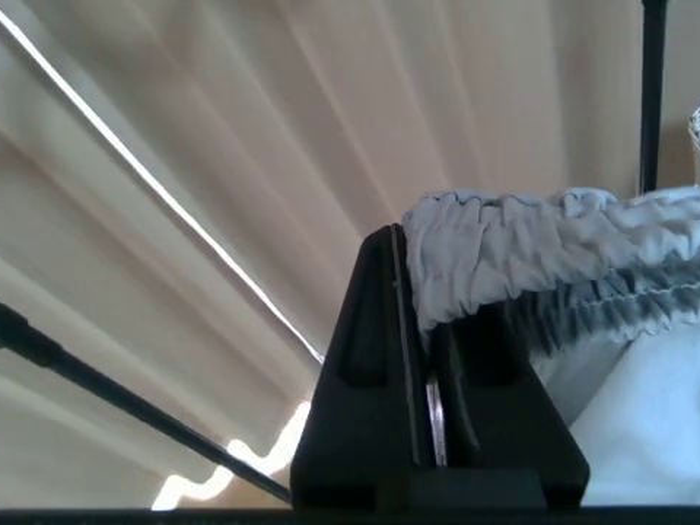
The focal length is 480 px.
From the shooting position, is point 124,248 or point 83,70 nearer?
point 83,70

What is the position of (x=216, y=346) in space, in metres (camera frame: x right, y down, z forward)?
(-0.279, 0.177, 1.039)

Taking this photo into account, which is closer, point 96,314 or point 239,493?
point 96,314

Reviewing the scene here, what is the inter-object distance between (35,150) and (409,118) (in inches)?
22.35

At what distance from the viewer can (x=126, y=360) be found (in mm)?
961

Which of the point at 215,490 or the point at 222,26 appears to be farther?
the point at 215,490

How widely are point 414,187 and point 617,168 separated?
498 mm

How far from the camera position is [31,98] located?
643mm

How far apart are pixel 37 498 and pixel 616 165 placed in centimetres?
152.1

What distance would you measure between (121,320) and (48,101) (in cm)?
39.5

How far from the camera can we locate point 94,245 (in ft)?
2.647

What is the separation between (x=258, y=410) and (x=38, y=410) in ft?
1.476

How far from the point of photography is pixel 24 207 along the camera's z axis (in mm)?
725

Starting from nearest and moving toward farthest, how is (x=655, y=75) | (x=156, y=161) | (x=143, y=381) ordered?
(x=655, y=75) < (x=156, y=161) < (x=143, y=381)

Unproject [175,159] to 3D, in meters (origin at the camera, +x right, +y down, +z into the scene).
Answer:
(-0.260, -0.156, 0.740)

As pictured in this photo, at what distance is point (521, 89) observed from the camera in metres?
0.857

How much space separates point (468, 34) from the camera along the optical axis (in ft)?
2.539

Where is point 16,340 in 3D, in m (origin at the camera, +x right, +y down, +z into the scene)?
(-0.313, 0.074, 0.470)

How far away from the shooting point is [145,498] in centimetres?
128.3

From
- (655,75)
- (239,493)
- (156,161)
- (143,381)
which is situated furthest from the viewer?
(239,493)

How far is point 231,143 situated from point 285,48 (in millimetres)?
169

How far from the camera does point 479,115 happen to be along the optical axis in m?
0.878

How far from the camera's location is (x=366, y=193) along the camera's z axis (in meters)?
0.911
